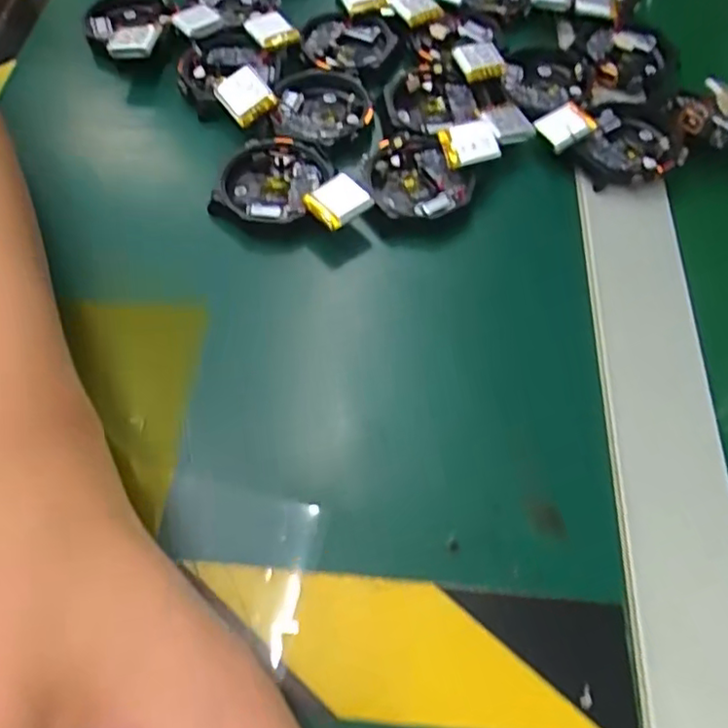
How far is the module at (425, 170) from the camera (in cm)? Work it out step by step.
Endpoints: (364, 175), (474, 175)
Real size ≈ 4.8 cm
Apparent size = 474 − 364 = 110 px
Focal length ≈ 630 px
Distance from the camera = focal length × real size ÷ apparent size = 630 × 4.8 ÷ 110 = 27.5 cm
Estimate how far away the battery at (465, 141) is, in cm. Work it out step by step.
Endpoints: (442, 150), (496, 136)
Real size ≈ 2.4 cm
Apparent size = √((496 − 442)² + (150 − 136)²) = 56 px
Distance from the camera = focal length × real size ÷ apparent size = 630 × 2.4 ÷ 56 = 27.0 cm
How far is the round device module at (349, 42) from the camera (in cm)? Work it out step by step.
Endpoints: (302, 34), (398, 42)
Real size ≈ 4.9 cm
Apparent size = √((398 − 302)² + (42 − 34)²) = 96 px
Distance from the camera = focal length × real size ÷ apparent size = 630 × 4.9 ÷ 96 = 32.2 cm
